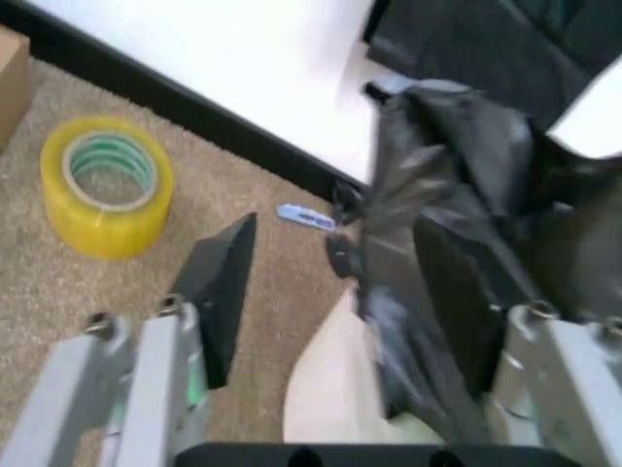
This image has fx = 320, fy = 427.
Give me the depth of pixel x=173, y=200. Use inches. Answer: 16.3
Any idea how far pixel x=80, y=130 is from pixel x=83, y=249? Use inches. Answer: 4.0
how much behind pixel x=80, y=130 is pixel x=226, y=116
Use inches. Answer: 4.7
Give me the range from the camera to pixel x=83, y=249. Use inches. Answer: 12.8
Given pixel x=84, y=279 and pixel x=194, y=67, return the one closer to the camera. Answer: pixel x=84, y=279
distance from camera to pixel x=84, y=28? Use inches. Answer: 15.3
